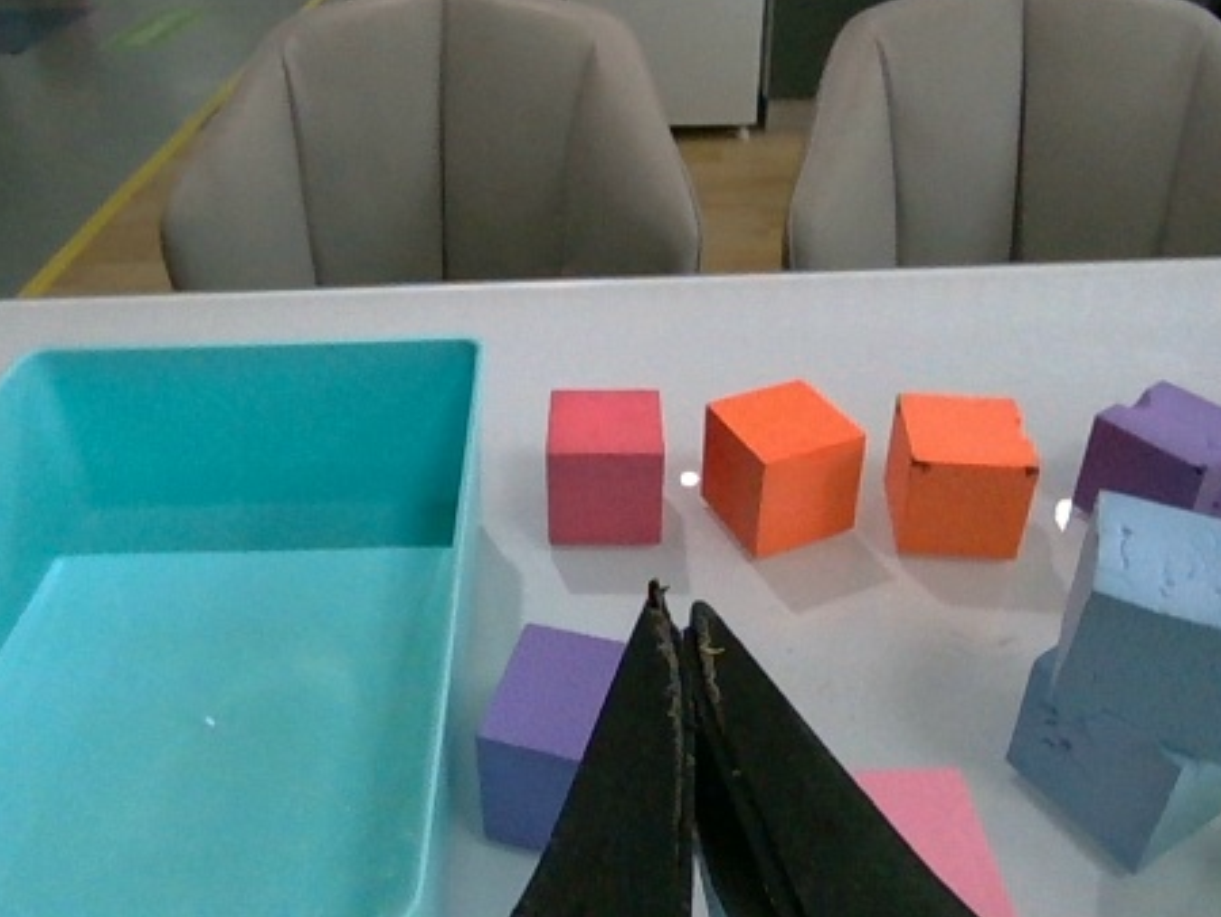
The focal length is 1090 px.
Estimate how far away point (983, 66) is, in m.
1.02
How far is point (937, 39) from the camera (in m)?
1.01
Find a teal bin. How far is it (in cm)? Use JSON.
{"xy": [96, 736], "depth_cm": 47.2}
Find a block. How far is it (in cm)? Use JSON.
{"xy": [782, 457], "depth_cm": 52.7}
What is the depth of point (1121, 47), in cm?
100.3
